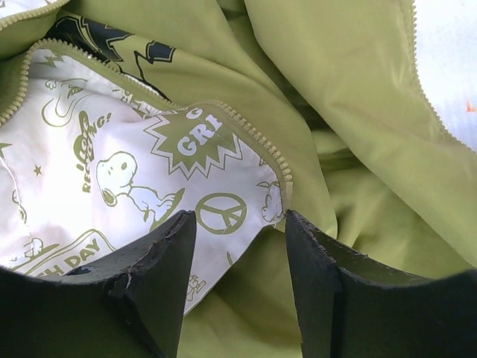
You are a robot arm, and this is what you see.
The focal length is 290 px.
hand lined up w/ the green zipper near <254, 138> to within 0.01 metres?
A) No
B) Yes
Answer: A
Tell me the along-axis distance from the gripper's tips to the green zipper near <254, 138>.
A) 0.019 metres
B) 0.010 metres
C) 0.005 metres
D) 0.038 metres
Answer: D
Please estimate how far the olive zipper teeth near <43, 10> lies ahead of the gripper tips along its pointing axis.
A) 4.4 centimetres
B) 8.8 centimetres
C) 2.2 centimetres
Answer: B
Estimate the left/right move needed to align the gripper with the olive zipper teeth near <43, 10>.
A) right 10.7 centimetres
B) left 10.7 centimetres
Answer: B
